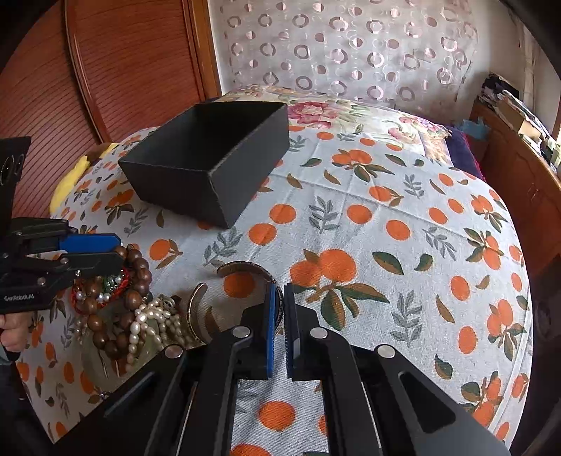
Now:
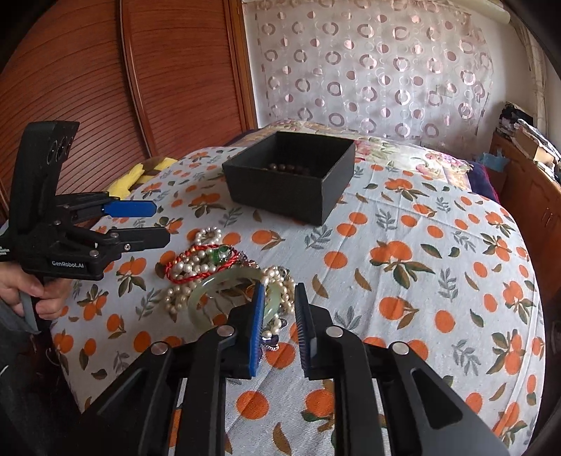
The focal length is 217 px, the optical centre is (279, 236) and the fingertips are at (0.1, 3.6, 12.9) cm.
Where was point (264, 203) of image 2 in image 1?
[165, 203]
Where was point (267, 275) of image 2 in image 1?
[144, 312]
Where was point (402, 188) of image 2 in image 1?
[356, 163]
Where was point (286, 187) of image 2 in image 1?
[178, 183]
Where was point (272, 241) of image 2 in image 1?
[169, 256]
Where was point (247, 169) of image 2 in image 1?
[138, 166]
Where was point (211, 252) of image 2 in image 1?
[105, 277]
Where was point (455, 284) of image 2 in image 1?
[419, 317]
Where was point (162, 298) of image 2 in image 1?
[75, 327]
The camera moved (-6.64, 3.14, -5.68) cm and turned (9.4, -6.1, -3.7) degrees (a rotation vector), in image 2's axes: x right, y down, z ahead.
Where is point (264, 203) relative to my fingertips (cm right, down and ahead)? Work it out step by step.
In image 1: (165, 203)
Lens distortion: too large to triangulate
Estimated depth ≈ 24.8 cm
Right of the camera = (x - centre x) · depth / focal length = (264 - 279) · 24.8 / 217 = -1.7 cm
Down from the camera = (y - centre y) · depth / focal length = (203 - 236) · 24.8 / 217 = -3.8 cm
From the fingertips = (right, down, depth) - fingertips = (-1.7, -3.8, 24.8) - (0.1, 3.6, 12.9) = (-1.8, -7.4, 11.9) cm
Between the fingers? no
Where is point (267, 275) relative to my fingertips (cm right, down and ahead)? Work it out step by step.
In image 1: (144, 312)
Lens distortion: too large to triangulate
Estimated depth ≈ 15.4 cm
Right of the camera = (x - centre x) · depth / focal length = (267 - 279) · 15.4 / 217 = -0.9 cm
Down from the camera = (y - centre y) · depth / focal length = (275 - 236) · 15.4 / 217 = 2.8 cm
From the fingertips = (right, down, depth) - fingertips = (-0.9, 2.8, 15.4) - (0.1, 3.6, 12.9) = (-1.0, -0.8, 2.5) cm
Between the fingers? no
